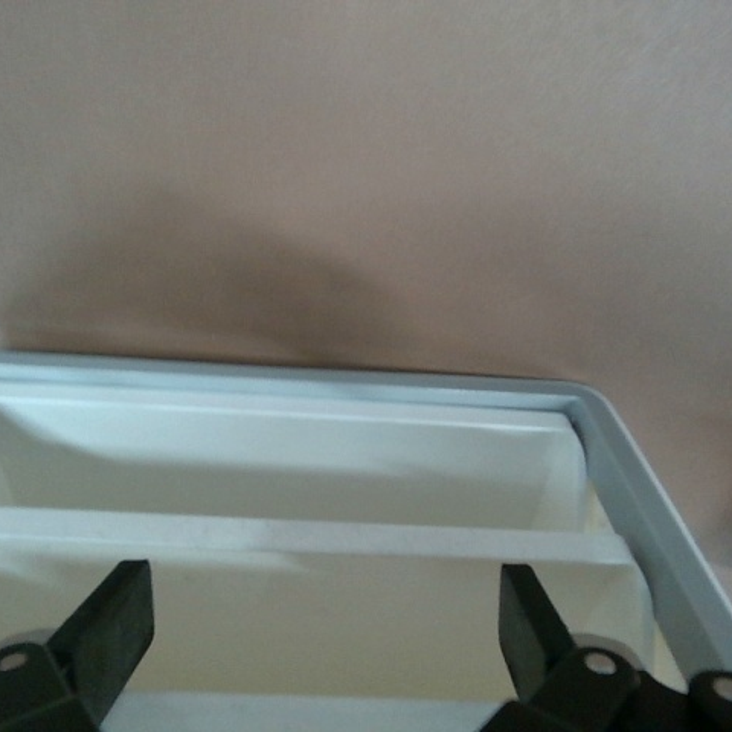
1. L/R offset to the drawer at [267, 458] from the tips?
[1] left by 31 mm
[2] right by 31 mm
1
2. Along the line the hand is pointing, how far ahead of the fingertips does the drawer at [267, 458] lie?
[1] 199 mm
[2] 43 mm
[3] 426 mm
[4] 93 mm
4
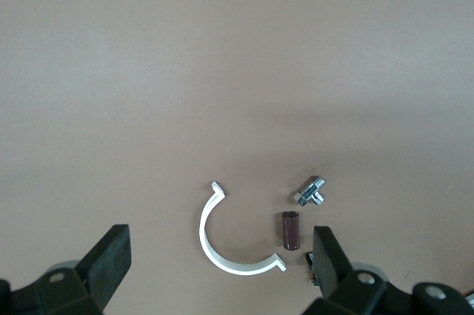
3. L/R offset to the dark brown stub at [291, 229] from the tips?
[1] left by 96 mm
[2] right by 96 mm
2
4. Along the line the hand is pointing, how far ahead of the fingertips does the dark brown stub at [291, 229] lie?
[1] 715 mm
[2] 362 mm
2
